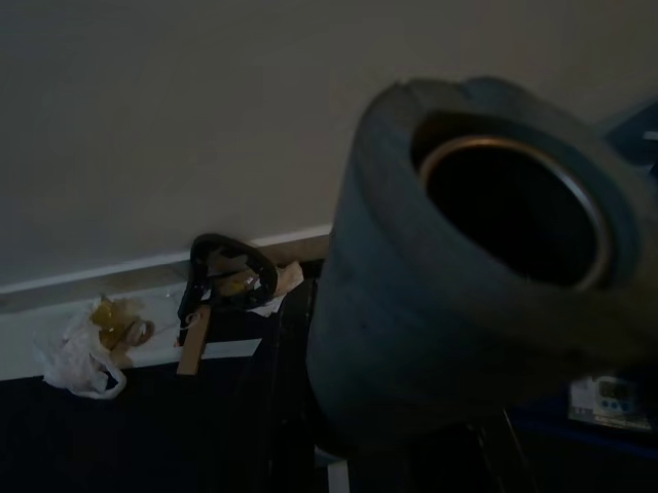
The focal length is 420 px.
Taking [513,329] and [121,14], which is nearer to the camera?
[513,329]

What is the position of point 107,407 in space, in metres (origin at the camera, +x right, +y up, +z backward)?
(-0.371, -0.269, -0.691)

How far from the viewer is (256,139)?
479mm

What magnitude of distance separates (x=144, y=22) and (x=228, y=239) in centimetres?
34.8

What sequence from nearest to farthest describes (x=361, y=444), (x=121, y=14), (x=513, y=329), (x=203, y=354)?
(x=513, y=329) < (x=361, y=444) < (x=121, y=14) < (x=203, y=354)

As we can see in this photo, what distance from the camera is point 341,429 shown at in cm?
6.4

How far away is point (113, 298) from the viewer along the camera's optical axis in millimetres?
767

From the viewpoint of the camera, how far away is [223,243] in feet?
2.128

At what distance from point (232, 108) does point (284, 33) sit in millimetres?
101

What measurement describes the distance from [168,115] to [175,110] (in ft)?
0.037

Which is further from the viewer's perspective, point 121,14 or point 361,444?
point 121,14

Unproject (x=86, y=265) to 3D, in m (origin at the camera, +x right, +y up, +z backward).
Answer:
(-0.416, -0.034, -0.709)

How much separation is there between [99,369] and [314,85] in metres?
0.597

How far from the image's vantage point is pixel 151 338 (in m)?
0.728

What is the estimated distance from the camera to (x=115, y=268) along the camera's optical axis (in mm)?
716

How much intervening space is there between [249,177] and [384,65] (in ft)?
0.728

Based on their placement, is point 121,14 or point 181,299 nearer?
point 121,14

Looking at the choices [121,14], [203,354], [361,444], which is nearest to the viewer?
[361,444]

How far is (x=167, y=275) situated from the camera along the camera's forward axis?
737 mm

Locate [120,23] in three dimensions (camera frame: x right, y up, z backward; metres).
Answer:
(-0.179, 0.189, -0.354)

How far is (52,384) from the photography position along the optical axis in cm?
70.5

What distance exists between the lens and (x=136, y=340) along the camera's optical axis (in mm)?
729
